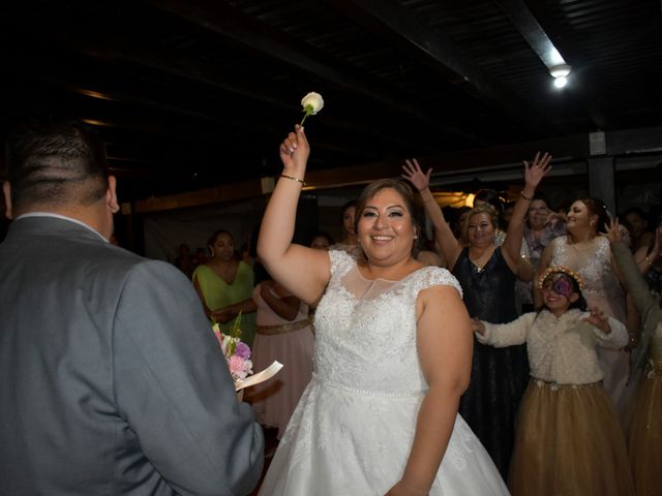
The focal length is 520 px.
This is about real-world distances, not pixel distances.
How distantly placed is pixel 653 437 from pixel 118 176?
8296 millimetres

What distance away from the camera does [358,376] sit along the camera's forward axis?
188 centimetres

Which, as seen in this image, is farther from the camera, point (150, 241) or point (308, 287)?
point (150, 241)

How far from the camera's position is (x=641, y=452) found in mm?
3025

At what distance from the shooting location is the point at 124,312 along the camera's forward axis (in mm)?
977

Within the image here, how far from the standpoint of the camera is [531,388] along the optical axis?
3.15 metres

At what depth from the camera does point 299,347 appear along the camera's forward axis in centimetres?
438

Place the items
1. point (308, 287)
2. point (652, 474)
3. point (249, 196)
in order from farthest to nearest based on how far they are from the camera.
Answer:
point (249, 196), point (652, 474), point (308, 287)

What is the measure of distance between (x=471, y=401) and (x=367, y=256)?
2.01m

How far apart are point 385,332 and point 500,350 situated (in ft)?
6.53

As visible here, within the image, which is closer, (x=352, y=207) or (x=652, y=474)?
(x=652, y=474)

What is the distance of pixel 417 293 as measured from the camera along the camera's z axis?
6.04 ft

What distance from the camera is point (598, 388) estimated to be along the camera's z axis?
9.91 feet

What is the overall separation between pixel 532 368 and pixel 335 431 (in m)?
1.77

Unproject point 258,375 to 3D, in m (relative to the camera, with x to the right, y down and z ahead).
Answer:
(-0.22, 0.38, 1.55)

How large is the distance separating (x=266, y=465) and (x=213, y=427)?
3.46 meters

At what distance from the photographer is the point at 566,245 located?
14.0 ft

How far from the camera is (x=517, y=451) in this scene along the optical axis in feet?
10.0

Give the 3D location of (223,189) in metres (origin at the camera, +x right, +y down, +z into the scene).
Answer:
(-2.02, -1.10, 9.80)

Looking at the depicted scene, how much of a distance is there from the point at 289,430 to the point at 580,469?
1.80 metres

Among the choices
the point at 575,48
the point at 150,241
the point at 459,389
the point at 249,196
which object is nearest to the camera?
the point at 459,389

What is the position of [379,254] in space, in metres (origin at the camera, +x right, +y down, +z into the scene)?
(0.18, 0.03, 1.99)

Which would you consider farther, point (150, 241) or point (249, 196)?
point (150, 241)
